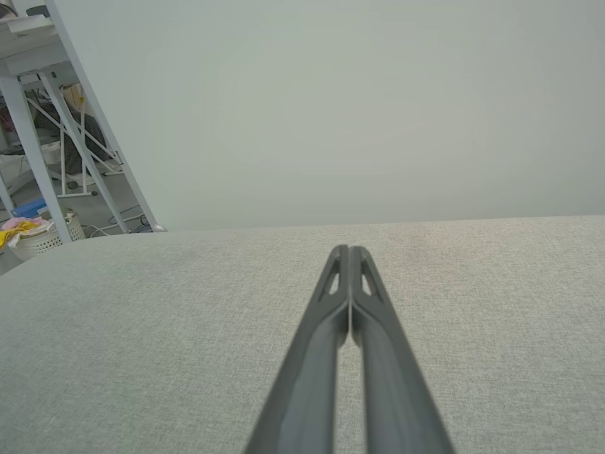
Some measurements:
the point at (105, 411) depth estimate (cm): 25.9
camera depth of the point at (174, 432) (cm): 23.1
nearest pick (the point at (394, 280), the point at (305, 112)): point at (394, 280)
est. distance the point at (186, 70) to the point at (305, 112) (cm): 26.0
